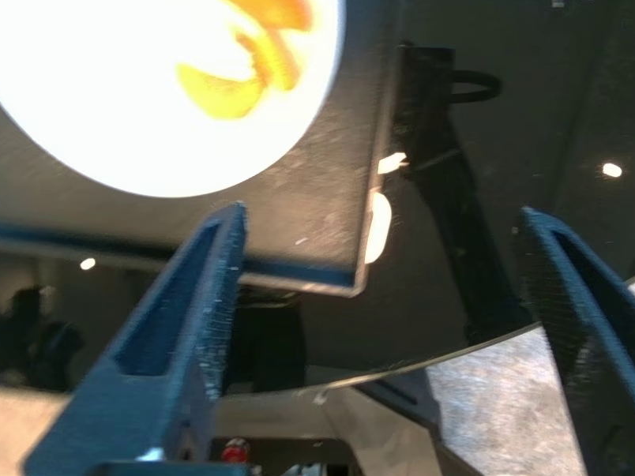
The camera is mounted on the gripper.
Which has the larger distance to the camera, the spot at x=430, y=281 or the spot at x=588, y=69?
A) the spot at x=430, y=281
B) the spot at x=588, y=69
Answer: A)
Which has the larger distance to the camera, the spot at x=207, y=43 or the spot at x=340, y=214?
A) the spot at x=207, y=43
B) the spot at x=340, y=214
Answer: B)
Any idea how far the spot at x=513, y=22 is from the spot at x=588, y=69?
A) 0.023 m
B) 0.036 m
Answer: B)
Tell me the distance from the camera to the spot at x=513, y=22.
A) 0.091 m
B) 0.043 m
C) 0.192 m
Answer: C)
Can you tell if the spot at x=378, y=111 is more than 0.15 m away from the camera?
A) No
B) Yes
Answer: B)
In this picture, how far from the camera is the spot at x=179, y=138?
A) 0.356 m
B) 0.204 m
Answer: B)
